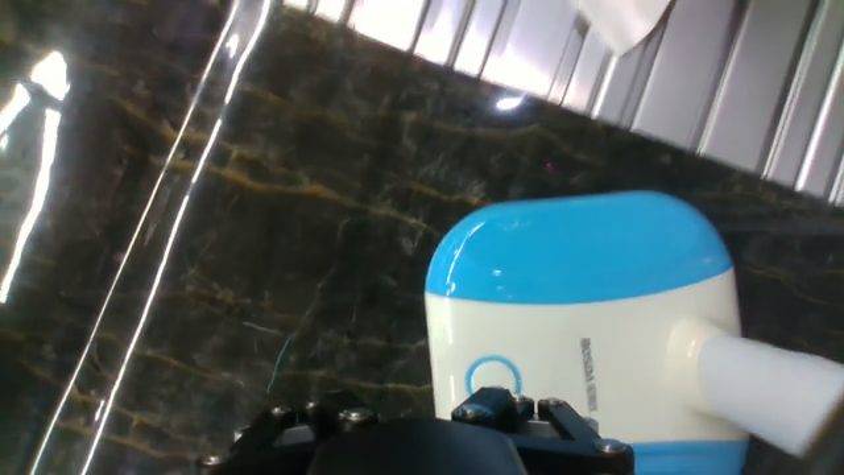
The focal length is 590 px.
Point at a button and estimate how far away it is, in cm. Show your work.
Location: (493, 371)
Edges: (467, 374), (520, 374)
Apparent size = 520 - 467 = 53 px
True size ≈ 2.6 cm
Distance = focal length × true size / apparent size = 590 × 2.6 / 53 = 28.9 cm
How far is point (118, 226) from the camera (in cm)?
31.3
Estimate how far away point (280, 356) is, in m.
0.315
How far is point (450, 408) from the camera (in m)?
0.297
